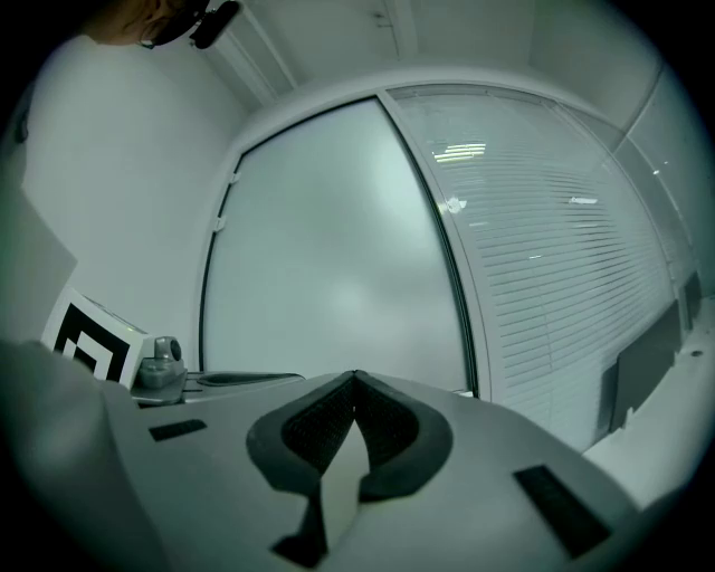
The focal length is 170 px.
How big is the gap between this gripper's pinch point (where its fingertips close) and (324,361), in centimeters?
32.4

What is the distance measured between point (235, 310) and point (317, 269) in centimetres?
35.2

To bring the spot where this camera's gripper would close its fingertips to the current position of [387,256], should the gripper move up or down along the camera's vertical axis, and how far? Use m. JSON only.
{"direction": "up", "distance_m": 0.128}

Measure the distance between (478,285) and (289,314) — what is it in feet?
1.549

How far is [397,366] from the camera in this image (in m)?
0.347

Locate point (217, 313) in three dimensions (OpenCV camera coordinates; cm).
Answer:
(-54.6, 10.5, 54.2)

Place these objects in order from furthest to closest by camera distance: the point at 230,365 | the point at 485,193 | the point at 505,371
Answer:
the point at 230,365, the point at 485,193, the point at 505,371

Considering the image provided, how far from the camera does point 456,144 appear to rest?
16.53 inches

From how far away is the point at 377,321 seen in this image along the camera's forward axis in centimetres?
38.2

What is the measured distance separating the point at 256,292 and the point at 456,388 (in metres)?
0.613

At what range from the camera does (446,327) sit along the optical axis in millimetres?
338

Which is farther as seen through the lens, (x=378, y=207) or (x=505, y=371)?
(x=378, y=207)

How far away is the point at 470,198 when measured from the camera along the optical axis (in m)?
0.371

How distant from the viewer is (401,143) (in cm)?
48.8

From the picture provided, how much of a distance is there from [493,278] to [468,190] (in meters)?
0.254

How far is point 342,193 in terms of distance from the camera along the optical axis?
0.495 meters

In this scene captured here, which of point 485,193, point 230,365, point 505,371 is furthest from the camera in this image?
point 230,365

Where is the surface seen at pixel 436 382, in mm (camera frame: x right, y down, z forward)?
(170, 208, 317)

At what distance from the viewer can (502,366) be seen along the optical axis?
0.874 feet

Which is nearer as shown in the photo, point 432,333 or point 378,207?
point 432,333

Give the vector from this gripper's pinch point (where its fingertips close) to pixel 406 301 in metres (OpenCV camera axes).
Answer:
(0.117, -0.020, 0.268)

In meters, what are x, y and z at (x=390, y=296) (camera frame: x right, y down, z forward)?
(0.076, 0.024, 0.387)

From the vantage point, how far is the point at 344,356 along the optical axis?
0.383 m

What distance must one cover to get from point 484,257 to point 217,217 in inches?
43.07

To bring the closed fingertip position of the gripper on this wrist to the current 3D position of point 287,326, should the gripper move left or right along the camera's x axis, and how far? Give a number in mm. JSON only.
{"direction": "left", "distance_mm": 187}

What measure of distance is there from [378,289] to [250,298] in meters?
0.416

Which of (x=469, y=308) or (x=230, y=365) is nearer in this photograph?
(x=469, y=308)
